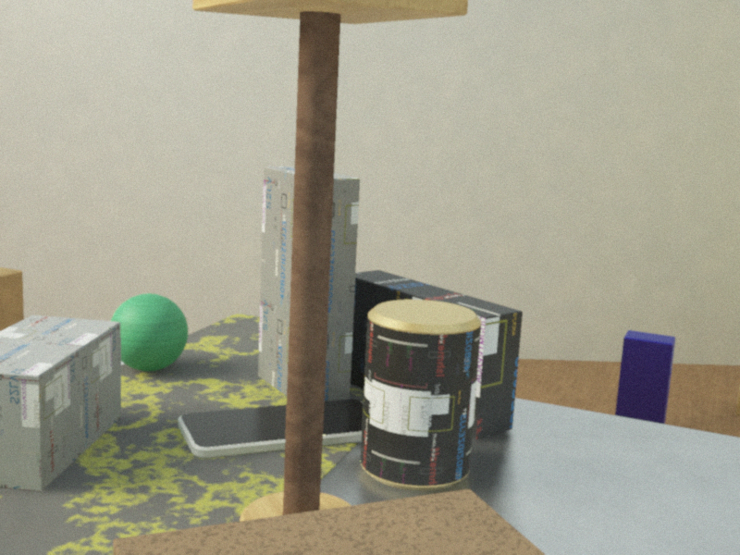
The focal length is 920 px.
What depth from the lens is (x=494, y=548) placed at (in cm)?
40.5

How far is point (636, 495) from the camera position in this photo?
0.60 metres

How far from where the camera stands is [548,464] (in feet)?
2.10

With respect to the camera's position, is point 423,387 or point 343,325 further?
point 343,325

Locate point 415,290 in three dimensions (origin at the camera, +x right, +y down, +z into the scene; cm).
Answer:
(3.6, 1.1, 72.8)

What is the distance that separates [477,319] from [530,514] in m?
0.12

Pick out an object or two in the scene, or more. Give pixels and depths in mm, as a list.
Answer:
- phone (264, 428): 654 mm
- ball (151, 331): 758 mm
- box (55, 395): 565 mm
- can (419, 393): 570 mm

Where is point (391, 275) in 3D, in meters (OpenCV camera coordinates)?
(0.019, -0.002, 0.784)

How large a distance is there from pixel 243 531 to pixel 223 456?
0.22m

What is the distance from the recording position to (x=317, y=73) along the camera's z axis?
465mm

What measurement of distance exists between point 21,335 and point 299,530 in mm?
301

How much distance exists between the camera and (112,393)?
0.66m

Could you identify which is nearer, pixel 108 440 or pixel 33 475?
pixel 33 475

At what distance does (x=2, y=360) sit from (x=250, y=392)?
230mm

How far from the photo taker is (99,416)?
2.096ft

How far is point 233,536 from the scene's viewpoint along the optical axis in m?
0.40

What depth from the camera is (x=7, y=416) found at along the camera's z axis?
1.798 ft

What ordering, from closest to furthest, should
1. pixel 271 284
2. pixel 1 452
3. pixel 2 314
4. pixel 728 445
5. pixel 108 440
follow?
pixel 1 452, pixel 108 440, pixel 728 445, pixel 271 284, pixel 2 314
